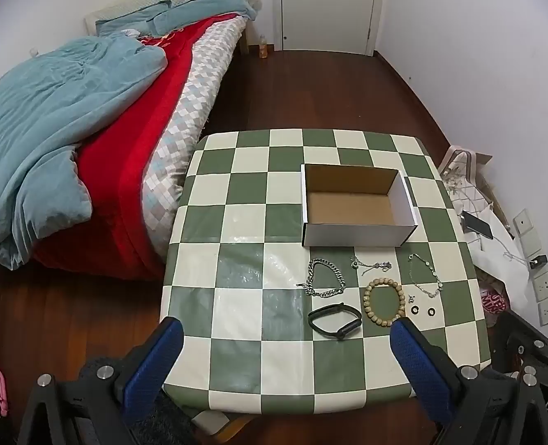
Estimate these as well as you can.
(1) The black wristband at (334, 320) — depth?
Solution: About 33.8 cm.
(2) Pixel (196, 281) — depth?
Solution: About 38.0 cm.
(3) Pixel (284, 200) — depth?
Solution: About 45.6 cm.
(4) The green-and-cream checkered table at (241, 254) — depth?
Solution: About 40.3 cm.
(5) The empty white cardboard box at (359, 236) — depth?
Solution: About 37.0 cm.
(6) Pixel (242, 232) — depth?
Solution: About 42.4 cm.
